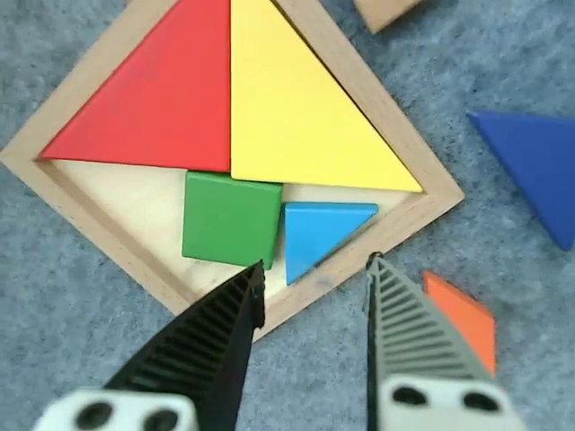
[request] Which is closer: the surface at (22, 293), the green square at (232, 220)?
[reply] the green square at (232, 220)
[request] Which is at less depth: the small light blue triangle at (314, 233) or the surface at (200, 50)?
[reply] the surface at (200, 50)
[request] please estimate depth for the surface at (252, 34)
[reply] 12.8 cm
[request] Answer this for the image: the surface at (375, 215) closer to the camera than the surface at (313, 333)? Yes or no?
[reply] yes
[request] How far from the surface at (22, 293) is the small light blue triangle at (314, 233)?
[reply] 13.6 cm
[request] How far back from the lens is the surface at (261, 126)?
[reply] 13.8 cm
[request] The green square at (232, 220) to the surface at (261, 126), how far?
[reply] 3.7 cm
